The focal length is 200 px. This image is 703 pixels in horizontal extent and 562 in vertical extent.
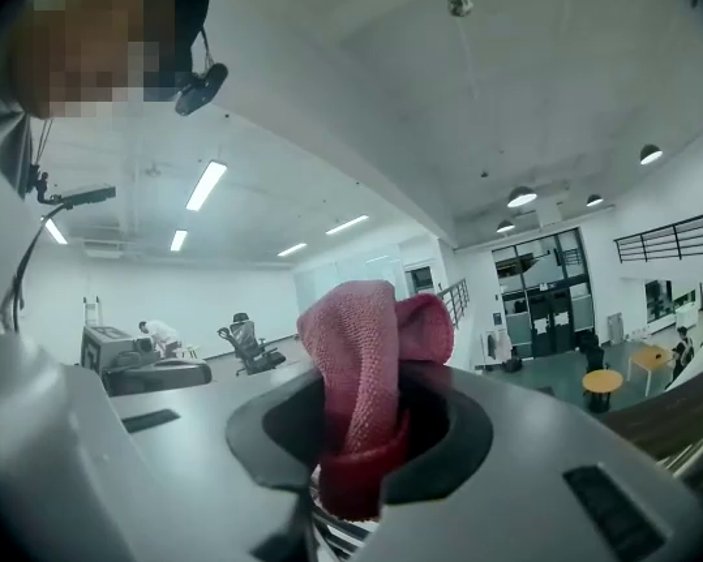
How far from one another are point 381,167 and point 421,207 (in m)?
1.252

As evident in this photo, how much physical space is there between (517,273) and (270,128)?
8.928 meters

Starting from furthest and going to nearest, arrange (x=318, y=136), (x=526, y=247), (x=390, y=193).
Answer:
1. (x=526, y=247)
2. (x=390, y=193)
3. (x=318, y=136)

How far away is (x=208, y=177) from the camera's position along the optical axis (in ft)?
6.566

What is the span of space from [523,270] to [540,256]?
907 mm

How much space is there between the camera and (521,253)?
20.407 ft

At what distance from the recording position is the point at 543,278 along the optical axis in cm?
574.3

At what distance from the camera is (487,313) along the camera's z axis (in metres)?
6.882

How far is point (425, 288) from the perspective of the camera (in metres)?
8.712

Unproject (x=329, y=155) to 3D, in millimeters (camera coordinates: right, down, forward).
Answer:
(-169, -889, 1245)

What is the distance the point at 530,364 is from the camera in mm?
5725

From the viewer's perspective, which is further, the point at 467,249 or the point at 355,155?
the point at 467,249

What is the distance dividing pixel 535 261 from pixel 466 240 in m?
2.995

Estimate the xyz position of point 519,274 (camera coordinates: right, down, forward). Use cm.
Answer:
(664.5, -13.6, 629.5)

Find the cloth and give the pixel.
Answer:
[364, 363]

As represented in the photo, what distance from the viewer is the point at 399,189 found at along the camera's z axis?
76.18 inches

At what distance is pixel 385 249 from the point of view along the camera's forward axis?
18.876 ft
